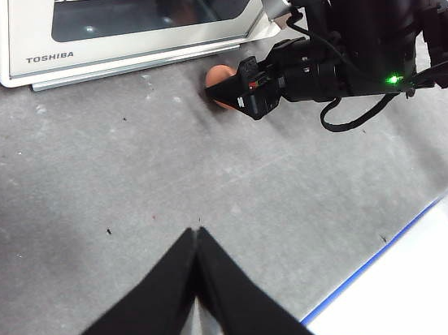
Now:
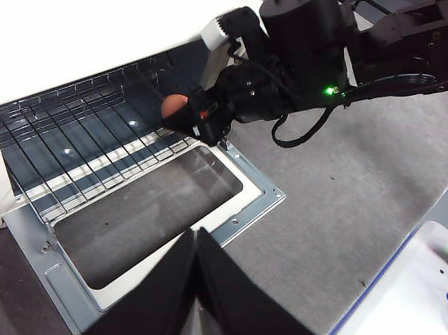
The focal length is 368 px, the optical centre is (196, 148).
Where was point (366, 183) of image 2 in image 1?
[396, 144]
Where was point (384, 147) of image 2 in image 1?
[416, 114]
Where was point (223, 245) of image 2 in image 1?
[248, 169]
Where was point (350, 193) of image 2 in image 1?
[380, 150]
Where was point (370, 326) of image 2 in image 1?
[388, 281]
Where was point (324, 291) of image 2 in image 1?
[345, 238]
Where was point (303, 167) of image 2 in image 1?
[336, 114]
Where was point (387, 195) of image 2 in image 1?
[415, 161]
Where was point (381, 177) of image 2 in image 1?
[411, 142]
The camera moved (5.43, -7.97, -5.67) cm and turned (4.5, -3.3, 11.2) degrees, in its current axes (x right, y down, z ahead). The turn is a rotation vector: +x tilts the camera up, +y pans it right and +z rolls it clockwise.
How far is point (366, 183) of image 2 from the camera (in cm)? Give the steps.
Same point in image 1: (396, 144)
Lens distortion: small
Corrected for the turn = (396, 144) rotated by (-4.5, 3.3, -11.2) degrees = (422, 131)
Parallax in x = 422 - 366 = 56 px
Pixels from centre = 422 - 196 = 226 px
Depth = (focal length * move right - pixels from centre * move ahead) / parallax = (368 * 5.43 - 226 * (-5.67)) / 56 = (1998.24 - (-1281.42)) / 56 = 3279.66 / 56 = 58.6 cm
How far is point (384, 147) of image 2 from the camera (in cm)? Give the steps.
Same point in image 1: (416, 114)
Lens distortion: small
Corrected for the turn = (416, 114) rotated by (-4.5, 3.3, -11.2) degrees = (435, 97)
Parallax in x = 435 - 384 = 51 px
Pixels from centre = 435 - 196 = 239 px
Depth = (focal length * move right - pixels from centre * move ahead) / parallax = (368 * 5.43 - 239 * (-5.67)) / 51 = (1998.24 - (-1355.13)) / 51 = 3353.37 / 51 = 65.8 cm
